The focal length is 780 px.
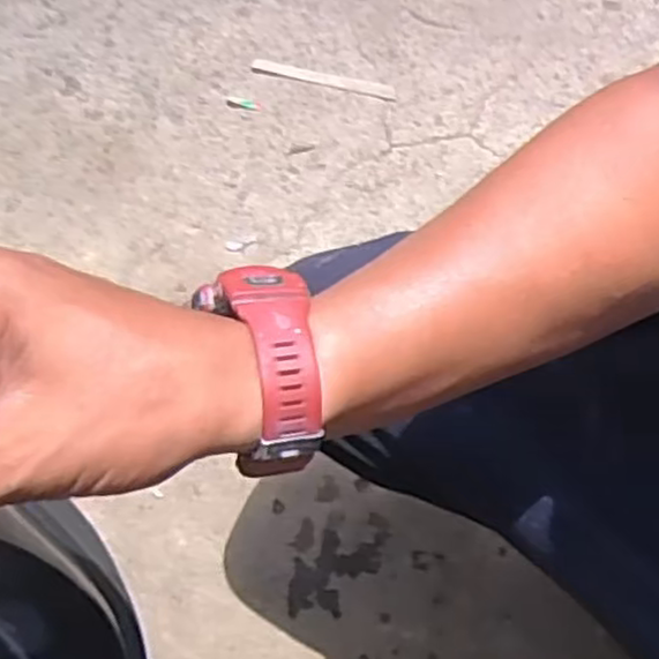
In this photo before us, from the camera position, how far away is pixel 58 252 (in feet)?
3.17

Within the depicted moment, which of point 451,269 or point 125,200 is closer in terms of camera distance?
point 451,269

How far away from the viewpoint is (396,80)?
990mm

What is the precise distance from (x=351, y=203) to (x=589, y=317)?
0.64m

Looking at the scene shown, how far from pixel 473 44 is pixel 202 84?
1.188 feet

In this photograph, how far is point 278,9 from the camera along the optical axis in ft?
3.48

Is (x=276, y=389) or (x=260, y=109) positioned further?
(x=260, y=109)

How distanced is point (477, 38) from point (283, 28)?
0.27 meters

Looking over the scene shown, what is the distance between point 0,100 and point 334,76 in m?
0.44

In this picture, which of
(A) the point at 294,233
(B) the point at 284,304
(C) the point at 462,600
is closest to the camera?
(B) the point at 284,304

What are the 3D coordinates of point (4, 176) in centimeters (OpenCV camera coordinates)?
(-40.5, -19.6, 101.7)

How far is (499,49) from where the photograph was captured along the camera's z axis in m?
0.98

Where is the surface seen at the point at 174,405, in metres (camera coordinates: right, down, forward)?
(-0.048, 0.023, 0.258)

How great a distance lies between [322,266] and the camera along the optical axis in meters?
0.54

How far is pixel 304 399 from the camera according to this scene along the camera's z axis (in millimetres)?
278

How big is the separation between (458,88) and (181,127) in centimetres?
35.8

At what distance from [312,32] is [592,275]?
2.759 ft

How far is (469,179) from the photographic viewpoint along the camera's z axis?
0.92 meters

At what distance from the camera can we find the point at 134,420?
25.3cm

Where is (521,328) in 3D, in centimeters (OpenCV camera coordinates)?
(7.5, -0.1, 30.3)

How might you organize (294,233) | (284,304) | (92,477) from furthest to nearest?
(294,233) > (284,304) > (92,477)

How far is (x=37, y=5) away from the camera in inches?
44.18

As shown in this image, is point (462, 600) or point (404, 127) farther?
point (404, 127)
